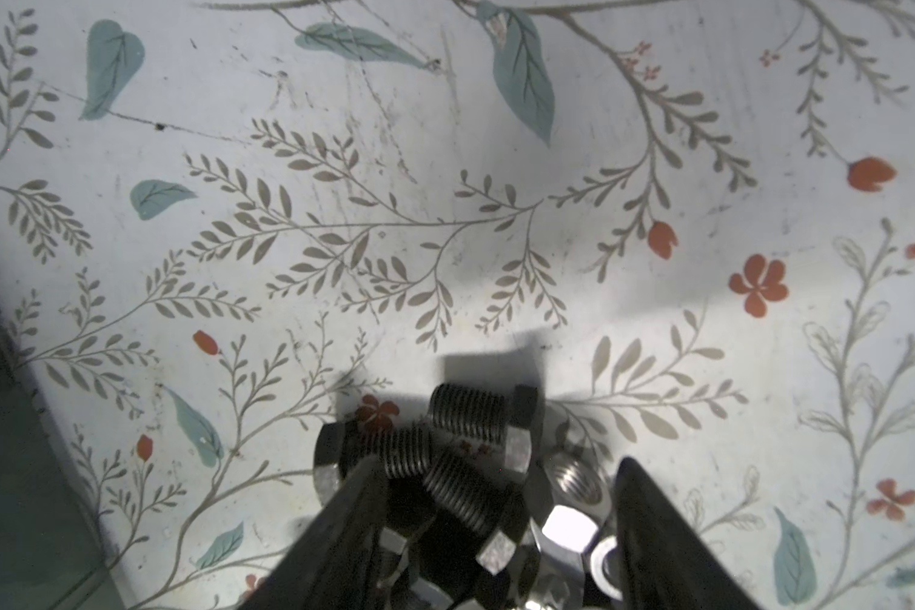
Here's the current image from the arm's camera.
Length of the black threaded screw at (458, 487) (longest side)? (Unit: millimetres) Return JSON.
Answer:
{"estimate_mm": 26}
what depth is the black threaded screw at (458, 487) at
(Unit: millimetres) Return JSON.
Answer:
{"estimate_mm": 129}
